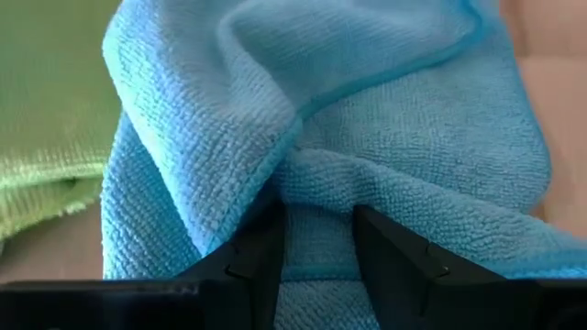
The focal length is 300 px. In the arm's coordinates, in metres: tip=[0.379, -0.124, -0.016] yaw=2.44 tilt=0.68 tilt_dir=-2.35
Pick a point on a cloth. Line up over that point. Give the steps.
Cloth: pixel (316, 220)
Going straight down, the gripper lands at: (323, 219)
Gap right in the picture ≈ -0.003 m
Gap up in the picture ≈ -0.001 m
Picture right, in the arm's axes = (cos(yaw), sin(yaw)) = (cos(2.44), sin(2.44)) = (-0.764, 0.645)
Picture up, in the arm's axes = (-sin(yaw), cos(yaw)) = (-0.645, -0.764)
Move = gap right × picture right + gap up × picture up = -0.003 × (-0.764, 0.645) + (-0.001) × (-0.645, -0.764) = (0.003, -0.001) m
Target = tip + move = (0.379, -0.124) + (0.003, -0.001) = (0.382, -0.125) m
Distance to move = √(0.003² + (-0.001)²) = 0.003 m
Lined up before the move (within 0.02 m)? 0.003 < 0.02, so yes
